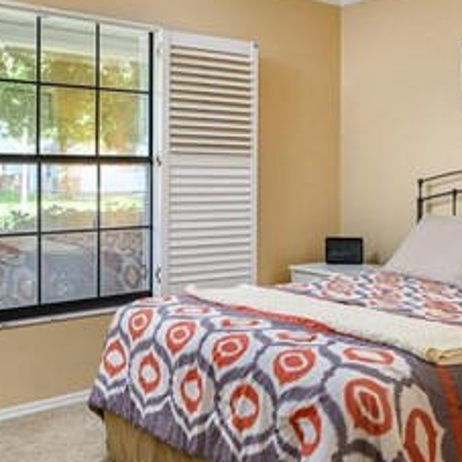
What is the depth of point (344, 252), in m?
4.59
